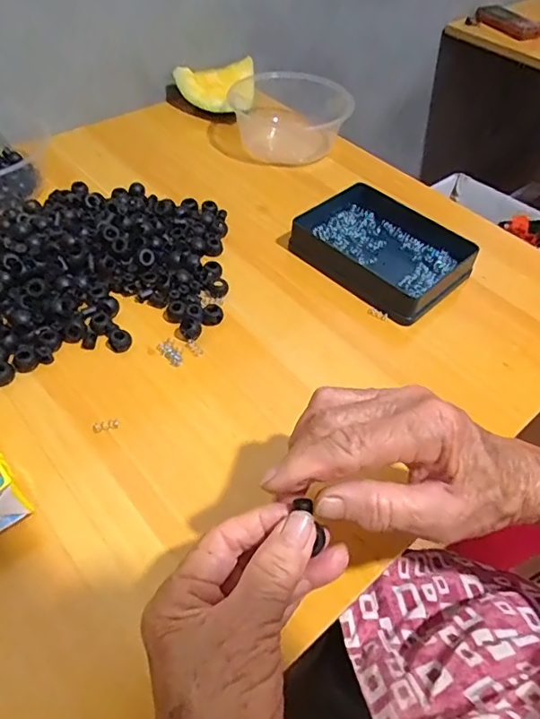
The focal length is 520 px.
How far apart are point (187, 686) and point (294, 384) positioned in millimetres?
237

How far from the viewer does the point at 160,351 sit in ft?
1.357

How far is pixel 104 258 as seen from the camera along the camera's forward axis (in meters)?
0.452

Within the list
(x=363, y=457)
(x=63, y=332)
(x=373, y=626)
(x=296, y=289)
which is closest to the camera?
(x=363, y=457)

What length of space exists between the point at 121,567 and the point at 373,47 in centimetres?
99.2

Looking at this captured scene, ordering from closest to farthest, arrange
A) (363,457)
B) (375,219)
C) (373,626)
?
(363,457), (373,626), (375,219)

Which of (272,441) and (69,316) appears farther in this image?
(69,316)

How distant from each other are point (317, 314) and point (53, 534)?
26.7 cm

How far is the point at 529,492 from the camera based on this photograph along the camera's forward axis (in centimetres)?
26.1

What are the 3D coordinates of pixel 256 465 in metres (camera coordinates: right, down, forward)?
(-0.010, 0.073, 0.355)

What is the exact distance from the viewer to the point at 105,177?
0.572 m

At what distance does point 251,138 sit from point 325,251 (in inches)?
9.18

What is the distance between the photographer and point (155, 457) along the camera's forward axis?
0.354 metres

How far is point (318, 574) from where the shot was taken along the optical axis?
0.835ft

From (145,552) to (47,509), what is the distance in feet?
0.232

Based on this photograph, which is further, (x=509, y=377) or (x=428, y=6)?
(x=428, y=6)

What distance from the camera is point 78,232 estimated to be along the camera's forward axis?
46.2 centimetres

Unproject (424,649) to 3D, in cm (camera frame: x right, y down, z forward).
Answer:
(8.8, 16.5, 29.4)

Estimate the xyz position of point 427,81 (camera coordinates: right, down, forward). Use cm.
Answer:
(32.2, -57.0, 105.6)

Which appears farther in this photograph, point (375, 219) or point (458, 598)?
point (375, 219)

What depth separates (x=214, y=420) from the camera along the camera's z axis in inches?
14.84

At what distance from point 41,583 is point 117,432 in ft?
0.345

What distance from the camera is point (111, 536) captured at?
1.045 ft
